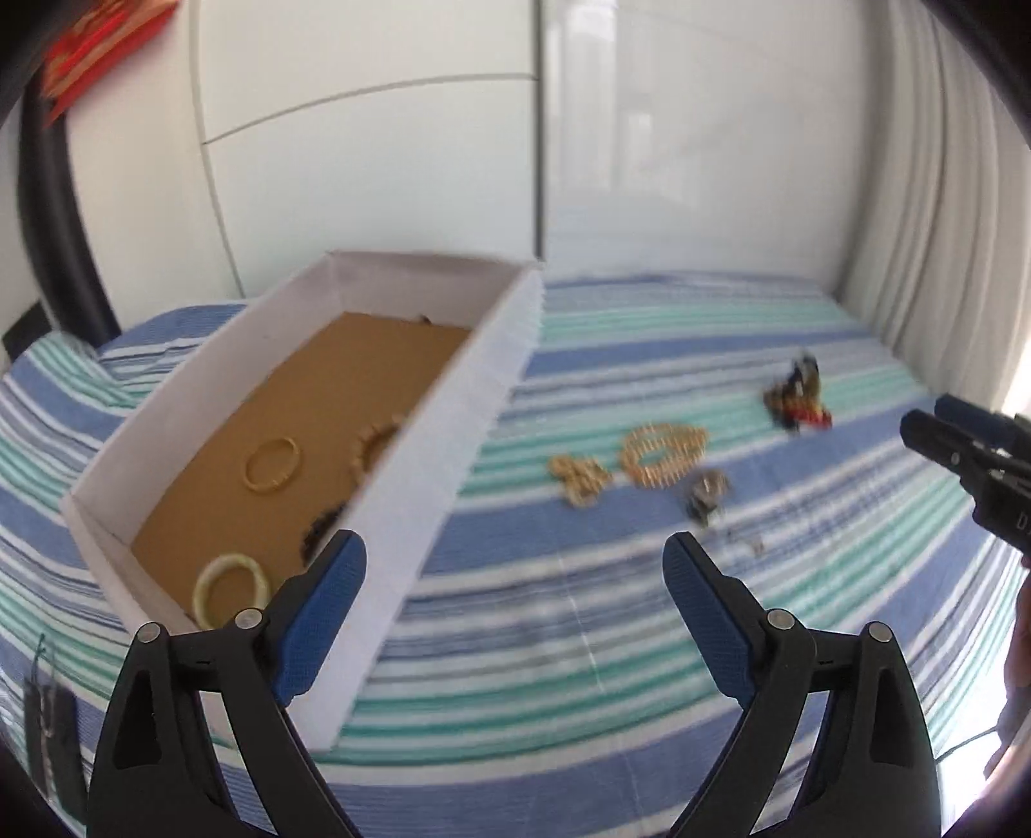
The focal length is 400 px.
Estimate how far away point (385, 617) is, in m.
0.228
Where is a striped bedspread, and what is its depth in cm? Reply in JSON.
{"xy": [539, 693], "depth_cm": 21.0}
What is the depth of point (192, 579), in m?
0.241
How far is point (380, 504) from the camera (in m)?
0.201
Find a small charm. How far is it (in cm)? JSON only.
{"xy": [585, 478], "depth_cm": 32.1}
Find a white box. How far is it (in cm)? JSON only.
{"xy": [406, 499], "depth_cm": 23.0}
